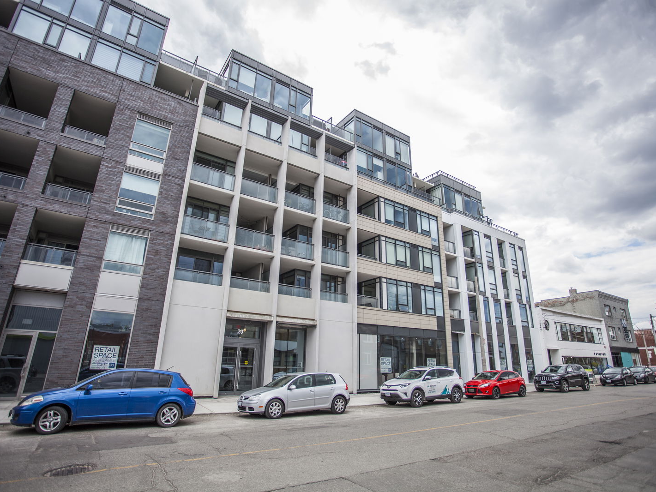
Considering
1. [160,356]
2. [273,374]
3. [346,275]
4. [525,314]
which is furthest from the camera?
[525,314]

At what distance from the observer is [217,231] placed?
1938cm

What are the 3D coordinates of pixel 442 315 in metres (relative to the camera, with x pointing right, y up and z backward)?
(8.92, -5.36, -28.08)

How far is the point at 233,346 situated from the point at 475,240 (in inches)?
994

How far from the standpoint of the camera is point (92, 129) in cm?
2058

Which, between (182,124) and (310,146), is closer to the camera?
(182,124)

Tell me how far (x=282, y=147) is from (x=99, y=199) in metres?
10.4

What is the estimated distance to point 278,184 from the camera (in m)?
22.3

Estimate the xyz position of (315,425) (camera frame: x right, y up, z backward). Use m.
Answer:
(-0.37, -5.65, -11.49)

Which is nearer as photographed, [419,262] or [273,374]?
[273,374]

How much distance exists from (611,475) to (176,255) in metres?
17.2

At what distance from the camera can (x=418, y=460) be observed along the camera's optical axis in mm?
7069

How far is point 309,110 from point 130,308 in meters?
17.2

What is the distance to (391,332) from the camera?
80.4 ft

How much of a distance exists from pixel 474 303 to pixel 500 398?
1299 centimetres

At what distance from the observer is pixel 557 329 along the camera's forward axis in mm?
39658

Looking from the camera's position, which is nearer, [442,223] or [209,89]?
[209,89]

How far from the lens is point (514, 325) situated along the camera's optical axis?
116 ft

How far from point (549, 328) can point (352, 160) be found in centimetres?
2955

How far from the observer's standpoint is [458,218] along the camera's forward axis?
33.8 meters

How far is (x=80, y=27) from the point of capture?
18676 millimetres

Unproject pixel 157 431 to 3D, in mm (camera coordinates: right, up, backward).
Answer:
(-4598, -5034, -9974)

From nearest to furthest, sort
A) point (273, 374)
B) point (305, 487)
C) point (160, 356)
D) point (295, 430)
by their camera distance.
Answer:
point (305, 487), point (295, 430), point (160, 356), point (273, 374)
